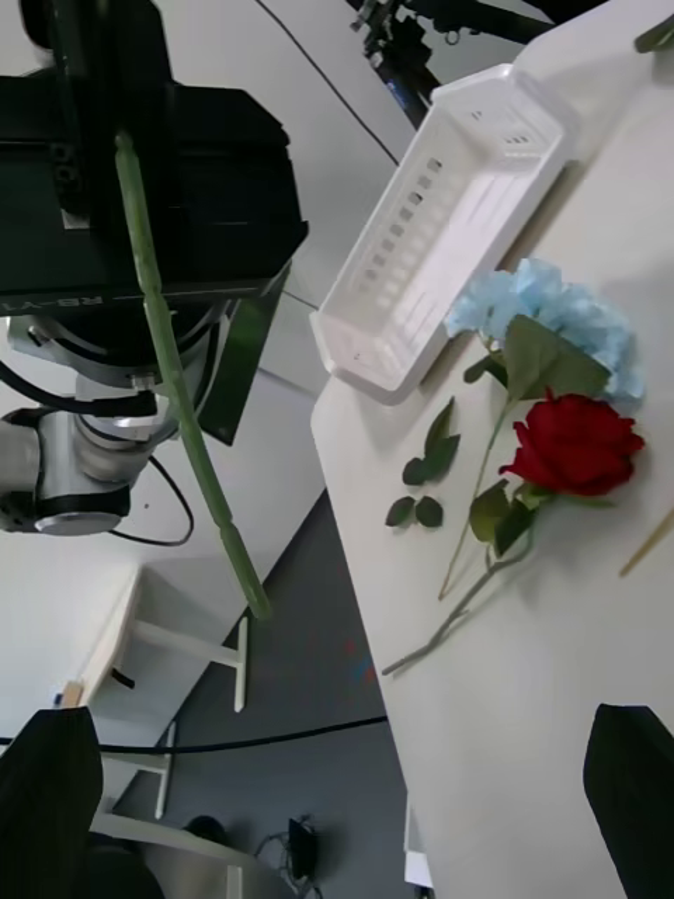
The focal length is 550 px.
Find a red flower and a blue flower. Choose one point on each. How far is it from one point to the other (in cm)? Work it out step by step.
Red flower: at (575, 444), depth: about 34.7 cm
Blue flower: at (490, 306), depth: about 44.5 cm
Offset across the image: about 11.5 cm
Depth offset = 44.5 - 34.7 = 9.8 cm
Straight-line distance = sqrt(offset across the image^2 + depth offset^2) = sqrt(11.5^2 + 9.8^2) = 15.1 cm
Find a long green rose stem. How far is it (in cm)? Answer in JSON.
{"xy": [129, 176], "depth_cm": 15.1}
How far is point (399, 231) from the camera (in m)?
0.819
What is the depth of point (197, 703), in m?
3.476
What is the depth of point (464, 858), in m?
0.357
